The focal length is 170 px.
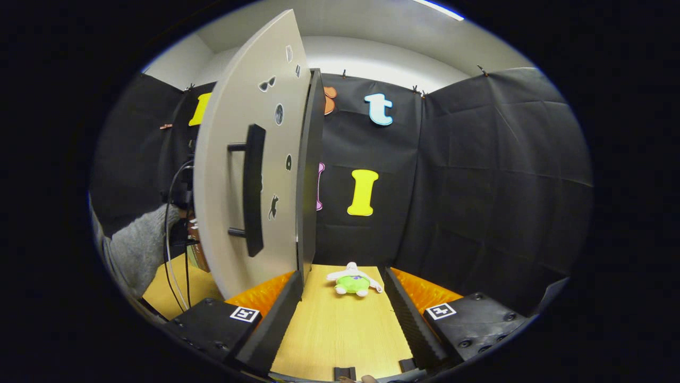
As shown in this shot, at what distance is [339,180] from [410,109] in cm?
72.7

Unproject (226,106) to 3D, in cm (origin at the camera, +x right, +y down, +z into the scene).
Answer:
(-11.0, -9.7, 11.3)

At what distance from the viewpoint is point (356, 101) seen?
88.0 cm

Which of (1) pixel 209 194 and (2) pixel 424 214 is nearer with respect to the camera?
(1) pixel 209 194

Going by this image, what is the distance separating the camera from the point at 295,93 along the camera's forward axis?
0.310 meters

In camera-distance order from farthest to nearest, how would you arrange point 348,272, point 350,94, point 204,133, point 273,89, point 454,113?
point 350,94
point 454,113
point 348,272
point 273,89
point 204,133

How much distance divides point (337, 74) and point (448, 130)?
2.641 ft

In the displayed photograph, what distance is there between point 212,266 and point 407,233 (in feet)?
3.441

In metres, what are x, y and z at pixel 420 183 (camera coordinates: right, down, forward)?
(0.484, -0.080, 0.956)

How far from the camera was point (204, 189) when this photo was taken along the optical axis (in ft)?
0.363

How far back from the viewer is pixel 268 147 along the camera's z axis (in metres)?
0.235

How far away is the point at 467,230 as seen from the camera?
0.641 metres

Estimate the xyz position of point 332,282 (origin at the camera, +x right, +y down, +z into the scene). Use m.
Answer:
(-0.038, 0.430, 0.656)

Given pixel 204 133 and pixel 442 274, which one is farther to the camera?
pixel 442 274

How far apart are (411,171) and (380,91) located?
62.7 cm

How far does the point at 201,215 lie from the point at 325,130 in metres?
0.874

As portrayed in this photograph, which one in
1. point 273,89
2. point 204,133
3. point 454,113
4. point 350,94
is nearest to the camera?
point 204,133

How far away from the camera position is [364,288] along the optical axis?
551mm

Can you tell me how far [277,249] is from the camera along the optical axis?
29.9 centimetres

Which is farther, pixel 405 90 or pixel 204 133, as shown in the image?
pixel 405 90

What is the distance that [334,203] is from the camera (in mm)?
934

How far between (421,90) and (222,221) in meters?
1.411

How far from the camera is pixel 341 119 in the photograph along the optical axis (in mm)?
880
